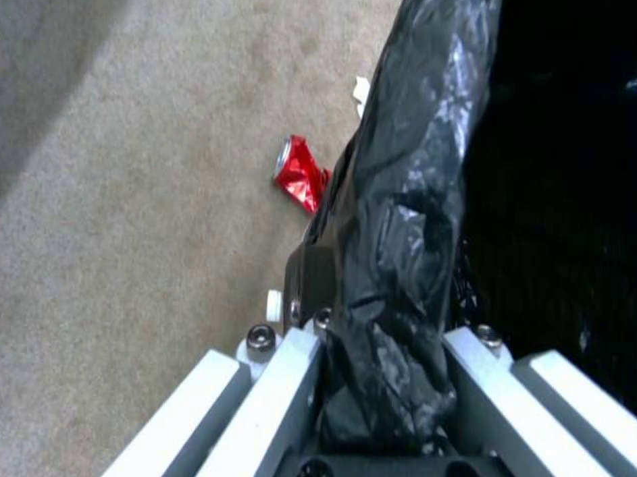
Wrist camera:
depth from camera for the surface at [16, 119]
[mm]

It's 424 mm away.

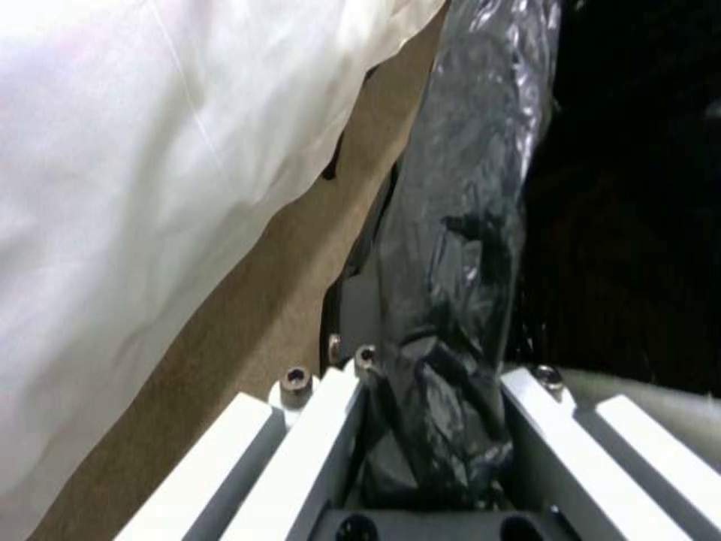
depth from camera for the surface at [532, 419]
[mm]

It's 76 mm away.

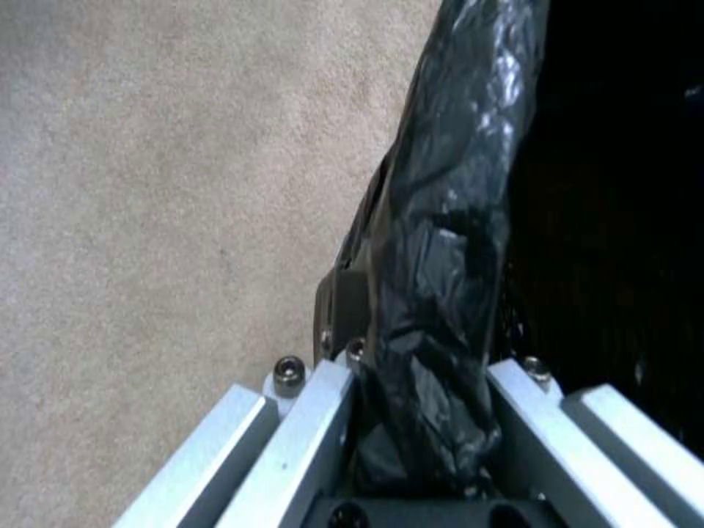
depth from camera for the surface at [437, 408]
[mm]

It's 69 mm away.

